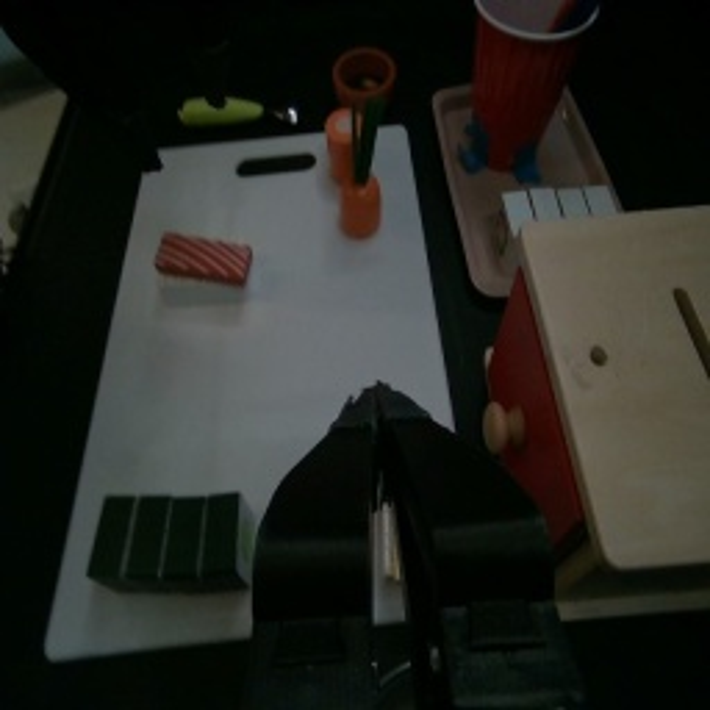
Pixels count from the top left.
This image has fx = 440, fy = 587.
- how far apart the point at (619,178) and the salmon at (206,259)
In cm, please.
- 39.7 cm
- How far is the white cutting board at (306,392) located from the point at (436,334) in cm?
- 11.1 cm
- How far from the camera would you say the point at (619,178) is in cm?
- 42.8 cm
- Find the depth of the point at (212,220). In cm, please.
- 41.6 cm
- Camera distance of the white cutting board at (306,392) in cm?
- 33.3 cm
